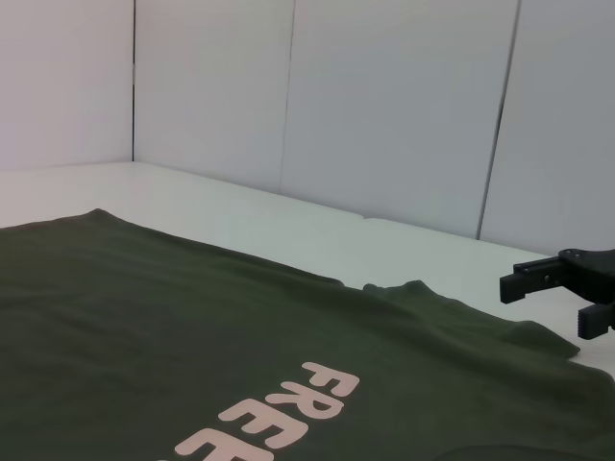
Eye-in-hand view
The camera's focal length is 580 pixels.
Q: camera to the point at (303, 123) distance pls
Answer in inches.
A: The point at (303, 123) sits about 41.3 in away.
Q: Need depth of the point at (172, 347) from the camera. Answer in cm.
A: About 46.0 cm.
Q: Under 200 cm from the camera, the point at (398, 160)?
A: yes
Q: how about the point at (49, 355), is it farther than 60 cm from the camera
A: no
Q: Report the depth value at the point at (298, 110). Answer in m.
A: Depth: 1.050 m.
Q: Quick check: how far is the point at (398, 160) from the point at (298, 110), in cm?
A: Roughly 21.3 cm.
